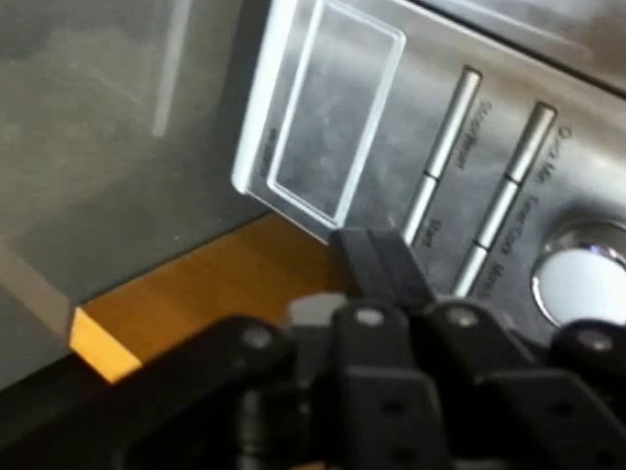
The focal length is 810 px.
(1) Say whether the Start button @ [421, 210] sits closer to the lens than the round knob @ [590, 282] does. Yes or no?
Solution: no
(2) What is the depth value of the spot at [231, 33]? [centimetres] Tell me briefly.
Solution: Relative to the camera, the spot at [231, 33] sits at a depth of 27.7 centimetres.
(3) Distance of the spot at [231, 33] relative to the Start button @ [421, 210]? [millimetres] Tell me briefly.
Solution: The real-world distance between the Start button @ [421, 210] and the spot at [231, 33] is approximately 92 millimetres.
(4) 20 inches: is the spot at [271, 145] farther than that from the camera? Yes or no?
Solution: no
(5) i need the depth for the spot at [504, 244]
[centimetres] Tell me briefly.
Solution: In this image, the depth of the spot at [504, 244] is roughly 23.6 centimetres.
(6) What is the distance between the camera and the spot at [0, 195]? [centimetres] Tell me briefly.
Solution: From where the picture was taken, the spot at [0, 195] is about 22.6 centimetres away.
